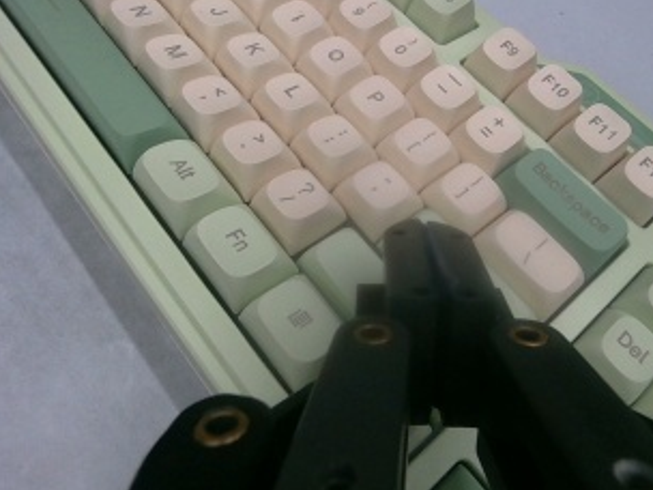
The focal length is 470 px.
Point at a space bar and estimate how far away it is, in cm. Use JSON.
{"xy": [132, 123], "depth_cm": 11.5}
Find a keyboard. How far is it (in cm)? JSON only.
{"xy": [263, 123], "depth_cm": 12.1}
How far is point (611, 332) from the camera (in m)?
0.110
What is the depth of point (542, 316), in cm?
11.4
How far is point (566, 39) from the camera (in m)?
0.223
